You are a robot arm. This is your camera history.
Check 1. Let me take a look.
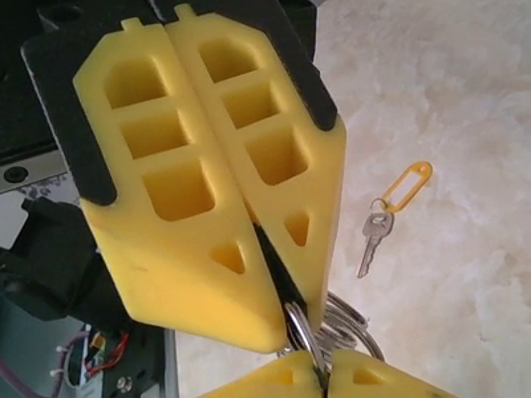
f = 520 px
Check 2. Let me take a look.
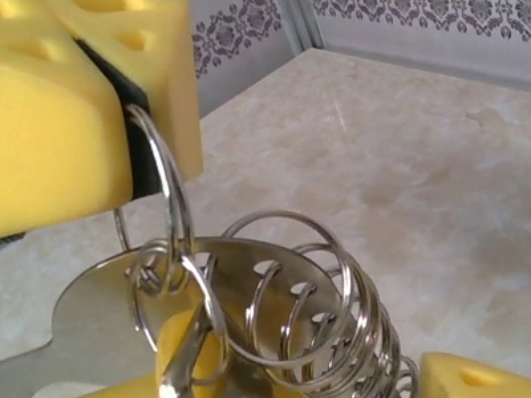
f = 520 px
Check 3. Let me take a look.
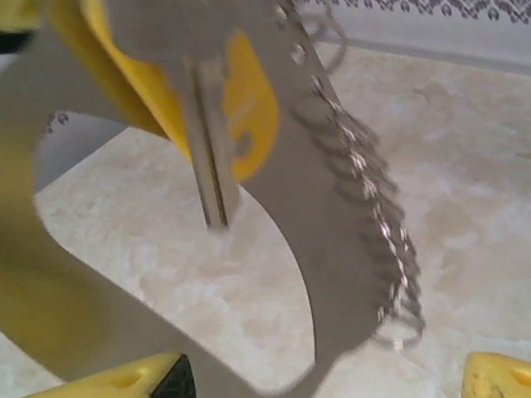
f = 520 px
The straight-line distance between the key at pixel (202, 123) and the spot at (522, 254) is 33.8 centimeters.
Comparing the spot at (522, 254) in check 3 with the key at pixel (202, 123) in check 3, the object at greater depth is the spot at (522, 254) in check 3.
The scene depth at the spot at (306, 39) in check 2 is 83.5 centimeters.
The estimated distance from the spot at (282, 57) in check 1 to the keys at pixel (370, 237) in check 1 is 29.3 centimeters.
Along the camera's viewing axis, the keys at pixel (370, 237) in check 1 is 38.5 centimeters out.
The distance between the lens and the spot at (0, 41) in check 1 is 11.7 centimeters.
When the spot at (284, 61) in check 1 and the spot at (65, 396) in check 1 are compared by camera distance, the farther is the spot at (65, 396) in check 1.
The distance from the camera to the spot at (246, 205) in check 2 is 54.7 centimeters.
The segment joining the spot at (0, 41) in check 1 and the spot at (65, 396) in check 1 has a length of 51.1 centimeters.
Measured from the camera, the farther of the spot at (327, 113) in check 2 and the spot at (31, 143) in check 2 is the spot at (327, 113) in check 2.
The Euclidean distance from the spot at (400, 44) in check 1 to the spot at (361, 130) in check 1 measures 10.5 centimeters.
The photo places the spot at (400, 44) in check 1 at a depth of 49.3 centimeters.
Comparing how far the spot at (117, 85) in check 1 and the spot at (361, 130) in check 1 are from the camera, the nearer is the spot at (117, 85) in check 1.
